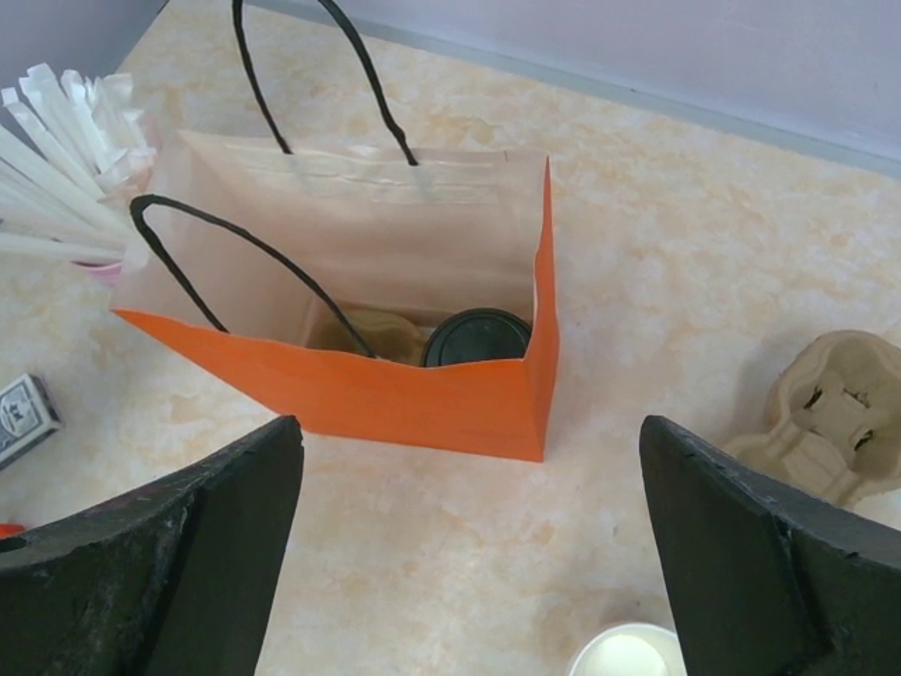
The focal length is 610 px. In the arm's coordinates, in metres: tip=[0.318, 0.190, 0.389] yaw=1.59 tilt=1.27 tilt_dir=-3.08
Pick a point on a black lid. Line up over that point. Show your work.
Black lid: at (484, 334)
Where the gripper would land: (531, 547)
Gap right in the picture ≈ -0.023 m
Gap up in the picture ≈ 0.131 m
Picture right, in the arm's axes = (cos(yaw), sin(yaw)) = (cos(1.59), sin(1.59)) = (-0.019, 1.000)
Picture up, in the arm's axes = (-sin(yaw), cos(yaw)) = (-1.000, -0.019)
Move = gap right · picture right + gap up · picture up = -0.023 · (-0.019, 1.000) + 0.131 · (-1.000, -0.019) = (-0.131, -0.025) m
New position = tip + move = (0.318, 0.190) + (-0.131, -0.025) = (0.187, 0.165) m
Length of the move = √((-0.131)² + (-0.025)²) = 0.133 m
Lined up to begin with (within 0.02 m)? 0.133 ≥ 0.02, so no
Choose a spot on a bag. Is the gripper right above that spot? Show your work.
Bag: at (410, 233)
Where the gripper would land: (531, 547)
Gap right in the picture ≈ -0.067 m
Gap up in the picture ≈ 0.181 m
Picture right, in the arm's axes = (cos(yaw), sin(yaw)) = (cos(1.59), sin(1.59)) = (-0.019, 1.000)
Picture up, in the arm's axes = (-sin(yaw), cos(yaw)) = (-1.000, -0.019)
Move = gap right · picture right + gap up · picture up = -0.067 · (-0.019, 1.000) + 0.181 · (-1.000, -0.019) = (-0.180, -0.070) m
New position = tip + move = (0.318, 0.190) + (-0.180, -0.070) = (0.138, 0.120) m
Length of the move = √((-0.180)² + (-0.070)²) = 0.193 m
Lined up (within 0.02 m)? 0.193 ≥ 0.02, so no
